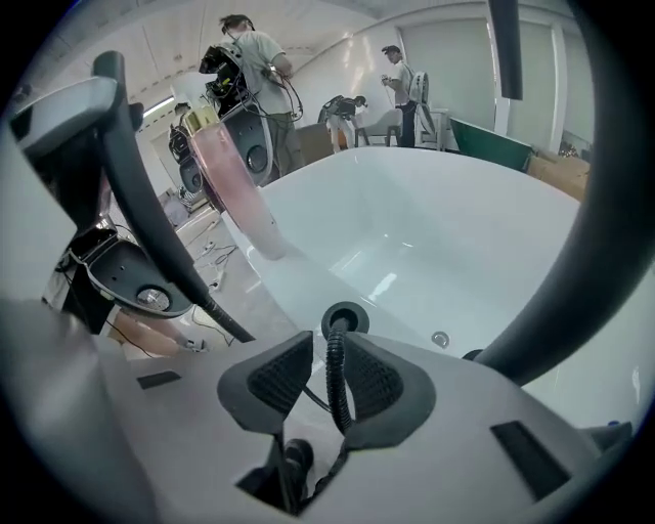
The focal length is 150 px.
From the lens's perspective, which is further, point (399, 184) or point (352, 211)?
point (352, 211)

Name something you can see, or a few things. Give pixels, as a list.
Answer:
- ribbed black hose [333,374]
- holder [345,319]

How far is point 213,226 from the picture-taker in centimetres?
203.7

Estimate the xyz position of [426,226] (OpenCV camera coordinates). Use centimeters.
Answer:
(41.4, -11.3, 57.3)

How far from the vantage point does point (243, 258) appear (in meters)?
1.25

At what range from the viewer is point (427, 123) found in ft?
5.51

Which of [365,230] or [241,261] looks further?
[241,261]

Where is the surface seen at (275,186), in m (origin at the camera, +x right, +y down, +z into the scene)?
(-0.192, -0.254, 0.543)

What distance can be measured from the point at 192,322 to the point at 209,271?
51.9 cm

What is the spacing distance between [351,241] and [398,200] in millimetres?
288

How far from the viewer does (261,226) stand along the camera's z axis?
210 millimetres

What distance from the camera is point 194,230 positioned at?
7.506 ft

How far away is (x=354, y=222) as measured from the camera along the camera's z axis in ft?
2.42

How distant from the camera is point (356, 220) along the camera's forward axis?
739 millimetres

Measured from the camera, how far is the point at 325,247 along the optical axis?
27.22 inches

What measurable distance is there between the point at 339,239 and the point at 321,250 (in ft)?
0.33

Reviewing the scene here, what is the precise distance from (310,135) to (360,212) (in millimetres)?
899

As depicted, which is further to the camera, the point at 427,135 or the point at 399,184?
the point at 427,135
